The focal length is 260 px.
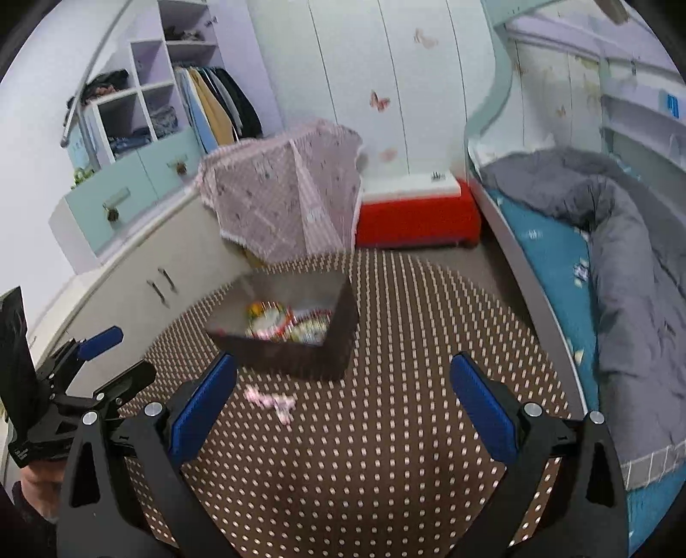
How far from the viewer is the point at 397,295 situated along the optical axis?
0.32 m

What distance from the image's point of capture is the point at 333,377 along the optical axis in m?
0.24

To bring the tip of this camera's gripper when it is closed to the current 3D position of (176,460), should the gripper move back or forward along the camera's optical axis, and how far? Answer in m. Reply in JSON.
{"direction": "back", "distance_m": 0.082}

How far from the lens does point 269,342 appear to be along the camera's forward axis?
0.22 metres

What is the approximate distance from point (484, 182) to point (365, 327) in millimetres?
1235

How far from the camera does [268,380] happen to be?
0.862ft

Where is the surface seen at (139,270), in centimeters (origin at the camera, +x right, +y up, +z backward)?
(-66.7, 3.3, -69.0)

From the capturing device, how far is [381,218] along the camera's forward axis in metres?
1.39

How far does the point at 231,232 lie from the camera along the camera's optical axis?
111.3 cm

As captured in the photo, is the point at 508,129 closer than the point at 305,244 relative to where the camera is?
No

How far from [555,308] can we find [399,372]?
1.975 feet

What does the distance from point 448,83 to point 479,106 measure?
0.22 meters

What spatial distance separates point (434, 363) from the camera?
235mm

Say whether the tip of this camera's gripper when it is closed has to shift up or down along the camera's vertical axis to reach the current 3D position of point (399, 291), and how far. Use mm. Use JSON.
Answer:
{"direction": "up", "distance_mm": 23}

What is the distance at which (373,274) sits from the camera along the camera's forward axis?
1.169 feet

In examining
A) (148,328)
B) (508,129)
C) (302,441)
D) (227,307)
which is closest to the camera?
(302,441)

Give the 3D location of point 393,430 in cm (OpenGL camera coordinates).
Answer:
(4.3, -12.6, -19.4)

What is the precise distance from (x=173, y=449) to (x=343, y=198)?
1.30 metres

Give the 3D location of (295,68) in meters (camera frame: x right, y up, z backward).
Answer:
(-0.275, 1.249, -1.178)

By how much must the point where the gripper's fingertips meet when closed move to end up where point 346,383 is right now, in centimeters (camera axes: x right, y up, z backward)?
(0.4, -6.3, -11.3)

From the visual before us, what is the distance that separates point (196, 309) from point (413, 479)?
39.4 centimetres

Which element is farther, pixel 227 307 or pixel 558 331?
pixel 558 331

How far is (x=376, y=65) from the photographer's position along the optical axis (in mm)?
1116

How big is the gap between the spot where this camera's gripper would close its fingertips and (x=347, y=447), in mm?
121

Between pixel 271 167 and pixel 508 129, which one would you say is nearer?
pixel 271 167

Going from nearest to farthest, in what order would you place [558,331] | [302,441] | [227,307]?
[302,441], [227,307], [558,331]

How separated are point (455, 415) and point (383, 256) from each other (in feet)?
0.81
